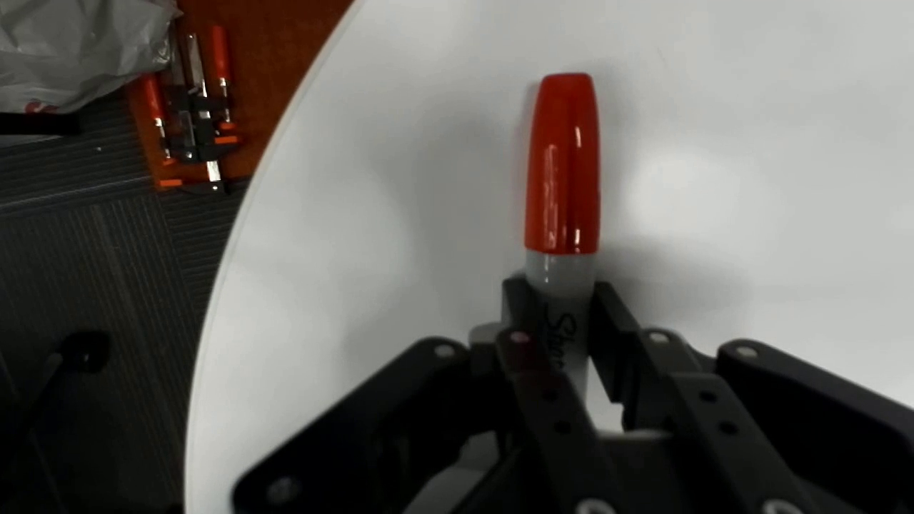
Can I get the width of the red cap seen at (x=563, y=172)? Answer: 2.0 cm
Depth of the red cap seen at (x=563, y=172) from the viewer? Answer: 14.5 cm
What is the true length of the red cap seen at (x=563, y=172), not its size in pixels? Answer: 5.1 cm
